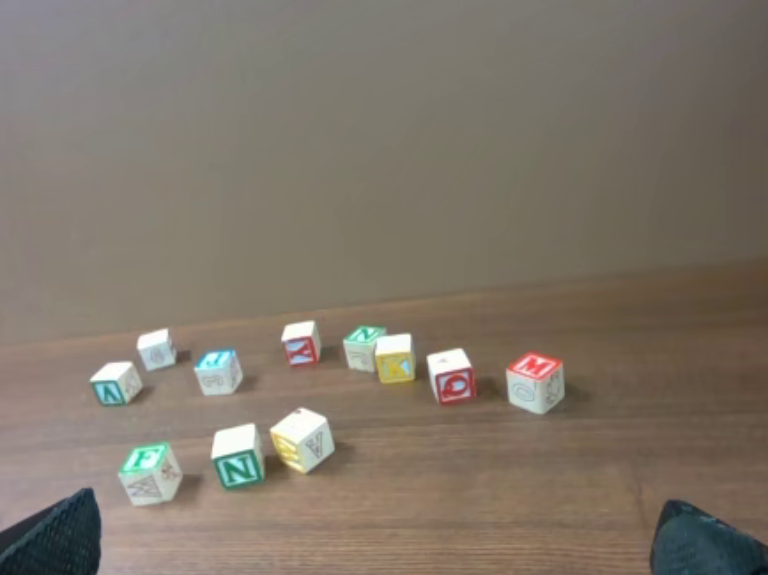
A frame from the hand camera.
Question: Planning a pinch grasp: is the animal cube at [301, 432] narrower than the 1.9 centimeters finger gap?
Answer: no

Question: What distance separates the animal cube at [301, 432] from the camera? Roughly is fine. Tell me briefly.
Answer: Measured from the camera, the animal cube at [301, 432] is 0.40 meters away.

